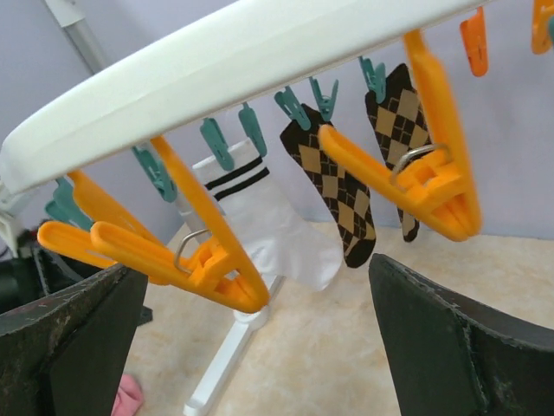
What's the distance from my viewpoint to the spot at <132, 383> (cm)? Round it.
Roughly 61 cm.

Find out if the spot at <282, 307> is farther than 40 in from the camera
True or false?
False.

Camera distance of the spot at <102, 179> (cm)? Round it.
Roughly 80 cm.

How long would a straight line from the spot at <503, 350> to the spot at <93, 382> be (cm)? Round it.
Roughly 10 cm.

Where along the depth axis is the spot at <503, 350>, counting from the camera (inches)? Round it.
Roughly 3 in.

